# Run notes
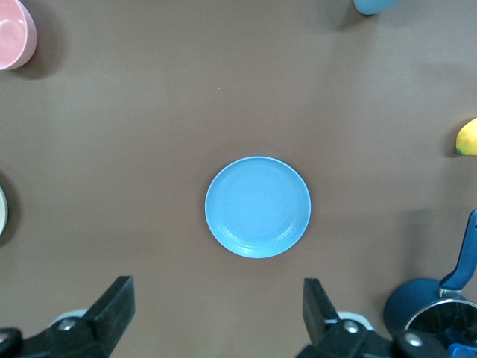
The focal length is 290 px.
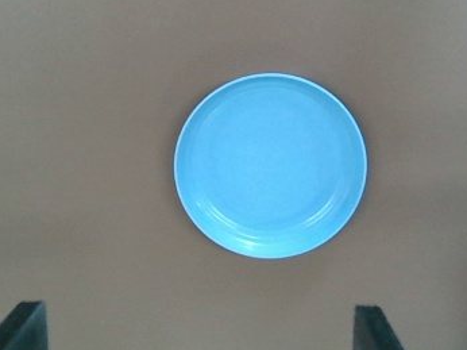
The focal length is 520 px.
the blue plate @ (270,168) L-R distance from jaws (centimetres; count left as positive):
-5
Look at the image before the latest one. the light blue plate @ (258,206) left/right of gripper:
right
